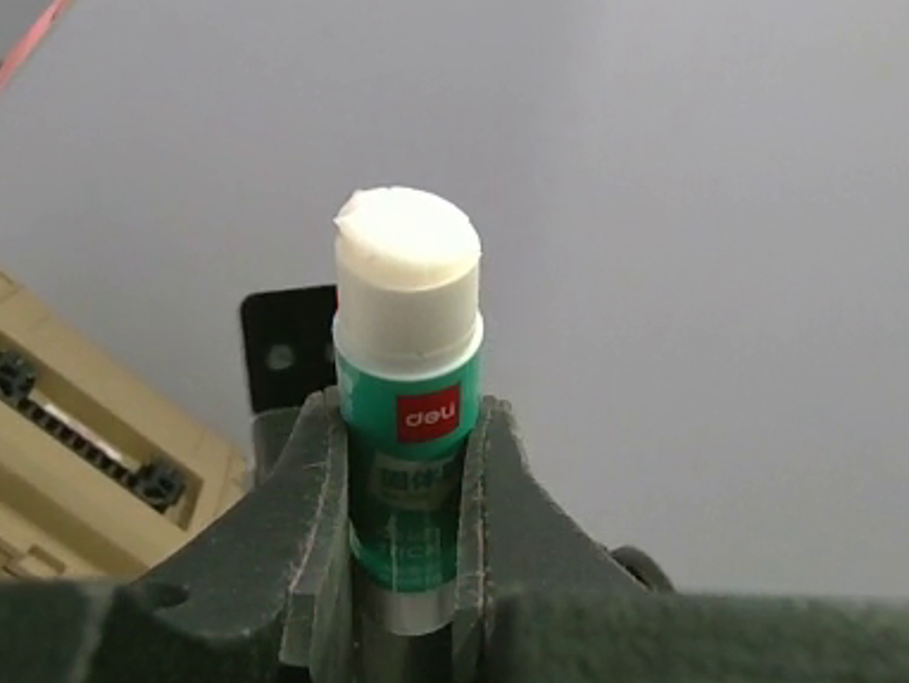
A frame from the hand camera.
lens-to-glue stick distance ... 11.0 centimeters.
the glue stick physical width ... 1.8 centimeters.
